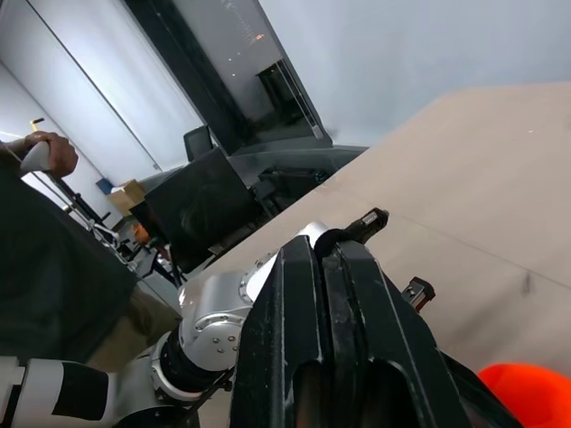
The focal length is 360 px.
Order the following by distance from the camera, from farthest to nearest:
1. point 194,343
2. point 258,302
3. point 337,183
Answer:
1. point 337,183
2. point 194,343
3. point 258,302

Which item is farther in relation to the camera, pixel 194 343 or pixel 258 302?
pixel 194 343

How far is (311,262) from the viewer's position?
0.077 meters

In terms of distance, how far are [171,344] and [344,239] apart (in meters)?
0.260

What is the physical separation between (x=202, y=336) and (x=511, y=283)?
0.299 metres

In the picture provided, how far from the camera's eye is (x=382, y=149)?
76.2 cm

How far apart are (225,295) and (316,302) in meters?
0.218

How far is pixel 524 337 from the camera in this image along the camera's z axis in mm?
304

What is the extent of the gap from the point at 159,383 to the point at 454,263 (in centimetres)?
33.0

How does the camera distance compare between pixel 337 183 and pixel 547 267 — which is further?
pixel 337 183

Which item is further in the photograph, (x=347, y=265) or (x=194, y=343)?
(x=194, y=343)

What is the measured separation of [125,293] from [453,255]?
759mm

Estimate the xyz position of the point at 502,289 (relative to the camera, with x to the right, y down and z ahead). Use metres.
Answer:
(0.214, 0.074, 0.350)

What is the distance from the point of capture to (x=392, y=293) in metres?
0.066

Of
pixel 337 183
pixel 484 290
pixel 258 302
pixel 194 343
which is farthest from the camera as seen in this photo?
pixel 337 183

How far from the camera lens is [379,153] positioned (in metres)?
0.755

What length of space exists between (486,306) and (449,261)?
0.076m

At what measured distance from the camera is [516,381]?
22.7 cm

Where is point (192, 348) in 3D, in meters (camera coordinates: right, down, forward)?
(-0.071, 0.103, 0.269)

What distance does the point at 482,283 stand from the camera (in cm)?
36.6

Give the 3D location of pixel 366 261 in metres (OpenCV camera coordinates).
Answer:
(0.017, 0.010, 0.074)

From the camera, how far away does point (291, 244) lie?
88mm

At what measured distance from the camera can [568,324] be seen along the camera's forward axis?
293 millimetres
